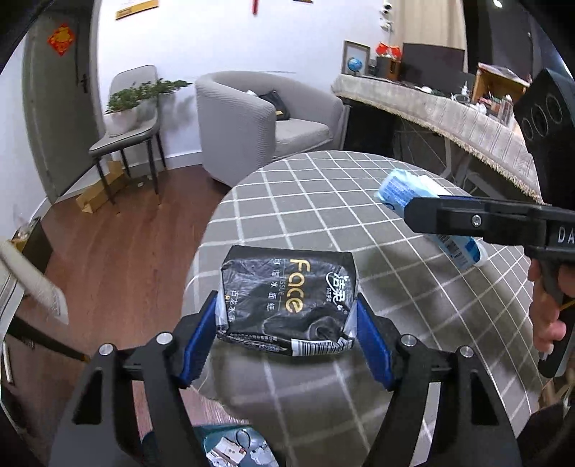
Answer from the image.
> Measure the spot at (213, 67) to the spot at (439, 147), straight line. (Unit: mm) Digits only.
1578
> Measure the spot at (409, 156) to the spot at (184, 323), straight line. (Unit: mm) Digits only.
1777
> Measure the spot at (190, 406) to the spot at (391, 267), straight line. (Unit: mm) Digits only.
632
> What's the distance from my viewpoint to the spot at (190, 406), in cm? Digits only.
44.3
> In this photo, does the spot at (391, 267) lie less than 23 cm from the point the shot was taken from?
Yes
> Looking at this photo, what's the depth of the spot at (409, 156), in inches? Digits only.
55.5
